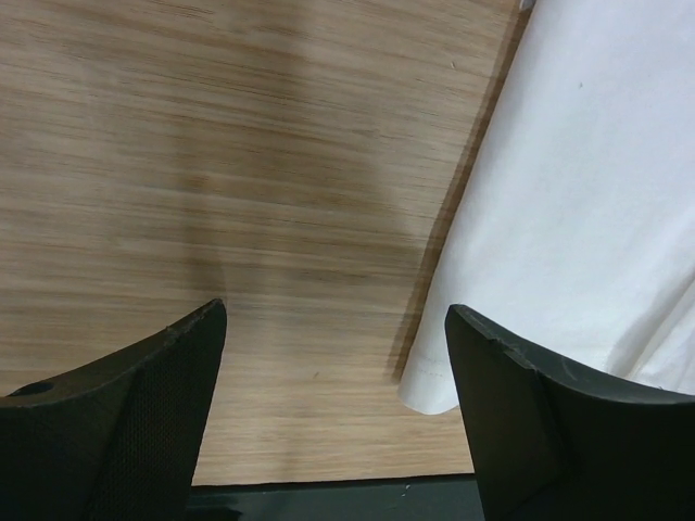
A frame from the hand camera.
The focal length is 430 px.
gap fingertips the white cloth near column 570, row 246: 100 millimetres.
